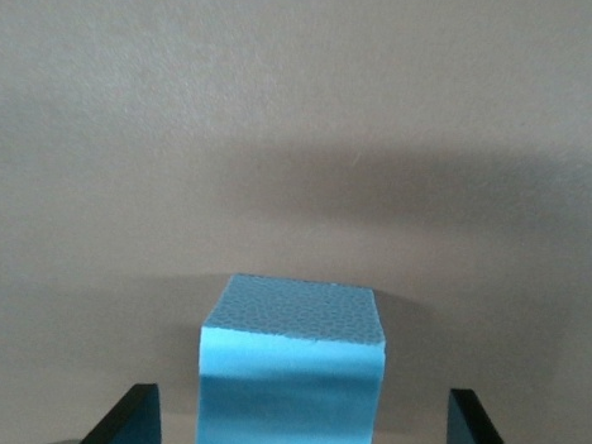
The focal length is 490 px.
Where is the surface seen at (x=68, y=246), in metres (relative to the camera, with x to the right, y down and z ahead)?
(-0.091, 0.010, 0.205)

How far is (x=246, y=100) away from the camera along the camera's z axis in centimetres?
19.2

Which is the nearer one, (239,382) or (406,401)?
(239,382)

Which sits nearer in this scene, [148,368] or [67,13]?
[67,13]

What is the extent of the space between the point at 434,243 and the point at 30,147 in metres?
0.16

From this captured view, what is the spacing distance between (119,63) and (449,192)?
0.14 metres

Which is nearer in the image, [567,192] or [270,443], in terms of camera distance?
[270,443]

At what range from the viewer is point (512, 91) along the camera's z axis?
0.19 meters

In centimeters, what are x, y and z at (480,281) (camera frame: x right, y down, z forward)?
(7.7, 2.5, 19.8)

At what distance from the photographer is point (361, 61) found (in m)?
0.19

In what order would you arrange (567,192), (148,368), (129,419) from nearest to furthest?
(129,419) < (567,192) < (148,368)

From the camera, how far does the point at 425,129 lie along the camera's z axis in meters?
0.19

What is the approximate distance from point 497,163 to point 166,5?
0.14 metres

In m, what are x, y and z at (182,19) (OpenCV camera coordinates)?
(-0.042, -0.076, 0.189)

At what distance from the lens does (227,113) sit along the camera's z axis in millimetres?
193

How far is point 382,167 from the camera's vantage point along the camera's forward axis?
7.60 inches

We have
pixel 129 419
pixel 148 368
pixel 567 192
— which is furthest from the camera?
pixel 148 368

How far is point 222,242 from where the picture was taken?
0.660 ft

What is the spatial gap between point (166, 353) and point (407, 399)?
0.10 metres

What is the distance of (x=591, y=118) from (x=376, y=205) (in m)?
0.09

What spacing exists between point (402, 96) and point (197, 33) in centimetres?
8.1

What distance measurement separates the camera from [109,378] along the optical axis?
8.38 inches

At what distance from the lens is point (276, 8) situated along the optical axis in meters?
0.19
